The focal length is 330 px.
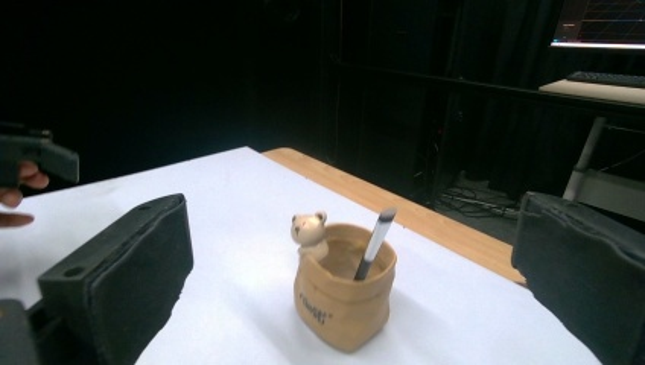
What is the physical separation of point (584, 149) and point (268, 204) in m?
1.380

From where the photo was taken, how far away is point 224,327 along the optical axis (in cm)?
28.8

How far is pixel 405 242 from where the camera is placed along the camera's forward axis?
408 mm

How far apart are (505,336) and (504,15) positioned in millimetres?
1844

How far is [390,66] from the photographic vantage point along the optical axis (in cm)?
149.5

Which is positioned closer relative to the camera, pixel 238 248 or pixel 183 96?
pixel 238 248

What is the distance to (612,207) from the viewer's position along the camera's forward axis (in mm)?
1333

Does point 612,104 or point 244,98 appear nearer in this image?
point 612,104

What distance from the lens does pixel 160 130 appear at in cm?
115.2

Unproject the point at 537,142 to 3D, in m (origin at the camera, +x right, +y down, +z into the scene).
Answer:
(1.156, -0.215, 1.761)

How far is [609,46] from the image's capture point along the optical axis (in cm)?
121.0

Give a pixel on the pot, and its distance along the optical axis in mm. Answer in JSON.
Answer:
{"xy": [344, 292], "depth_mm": 237}

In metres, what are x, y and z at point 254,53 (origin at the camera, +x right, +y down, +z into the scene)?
(-0.272, -0.519, 1.335)

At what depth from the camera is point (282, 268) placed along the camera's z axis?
361 mm

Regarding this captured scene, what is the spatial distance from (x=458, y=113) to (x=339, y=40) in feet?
2.053

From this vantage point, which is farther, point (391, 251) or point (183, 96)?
point (183, 96)

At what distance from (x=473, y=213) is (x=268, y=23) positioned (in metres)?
1.400

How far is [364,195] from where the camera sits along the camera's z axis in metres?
0.554

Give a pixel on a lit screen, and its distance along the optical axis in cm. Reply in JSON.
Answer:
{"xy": [601, 23], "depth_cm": 120.9}
